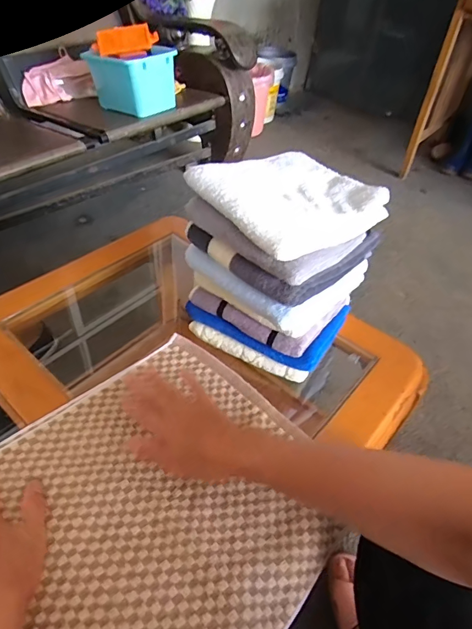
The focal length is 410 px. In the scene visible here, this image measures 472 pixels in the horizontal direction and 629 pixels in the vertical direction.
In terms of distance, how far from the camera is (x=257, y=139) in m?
2.279

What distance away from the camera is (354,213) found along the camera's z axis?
471mm

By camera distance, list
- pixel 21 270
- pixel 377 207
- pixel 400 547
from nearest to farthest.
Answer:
pixel 400 547
pixel 377 207
pixel 21 270

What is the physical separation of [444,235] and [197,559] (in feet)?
5.155

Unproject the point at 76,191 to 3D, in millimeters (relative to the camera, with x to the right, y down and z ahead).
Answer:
(-516, -400, 1332)

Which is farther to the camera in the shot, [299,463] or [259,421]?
[259,421]

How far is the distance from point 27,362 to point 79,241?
37.41 inches

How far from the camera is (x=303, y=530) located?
417mm

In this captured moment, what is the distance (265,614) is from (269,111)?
8.053 ft

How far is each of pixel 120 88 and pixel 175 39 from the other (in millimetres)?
520

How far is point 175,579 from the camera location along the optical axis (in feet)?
1.261

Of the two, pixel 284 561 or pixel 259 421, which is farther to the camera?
pixel 259 421

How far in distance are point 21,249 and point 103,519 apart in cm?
113.7

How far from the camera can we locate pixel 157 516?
420 millimetres

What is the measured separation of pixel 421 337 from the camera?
1.196 meters

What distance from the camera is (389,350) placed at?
2.021 feet

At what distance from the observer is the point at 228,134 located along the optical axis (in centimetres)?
160.5

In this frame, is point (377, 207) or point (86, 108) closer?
point (377, 207)

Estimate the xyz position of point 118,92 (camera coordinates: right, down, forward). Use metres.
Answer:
(-0.367, -0.694, 1.285)

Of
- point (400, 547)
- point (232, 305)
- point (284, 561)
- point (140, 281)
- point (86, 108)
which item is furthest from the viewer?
point (86, 108)

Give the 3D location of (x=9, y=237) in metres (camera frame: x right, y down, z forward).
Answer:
(-0.708, -0.242, 1.286)

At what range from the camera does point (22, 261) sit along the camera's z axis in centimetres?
133.7

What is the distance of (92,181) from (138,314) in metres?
0.500
